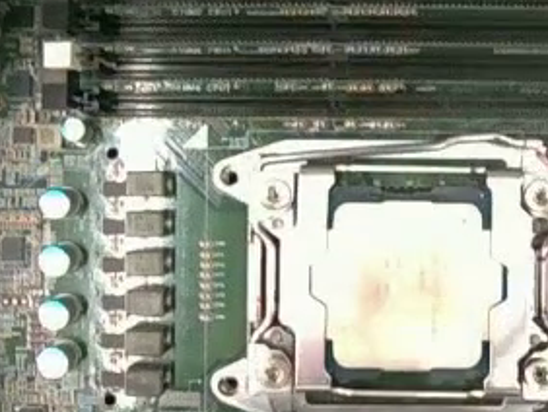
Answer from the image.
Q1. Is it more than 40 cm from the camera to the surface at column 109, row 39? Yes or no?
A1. no

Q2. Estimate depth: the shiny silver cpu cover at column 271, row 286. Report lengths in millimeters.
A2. 204

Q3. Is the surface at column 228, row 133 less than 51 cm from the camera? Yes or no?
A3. yes

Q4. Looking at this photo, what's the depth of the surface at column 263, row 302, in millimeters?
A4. 205

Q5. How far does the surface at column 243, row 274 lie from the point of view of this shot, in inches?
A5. 8.2

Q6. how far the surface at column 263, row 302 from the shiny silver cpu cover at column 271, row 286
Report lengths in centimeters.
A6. 0.5

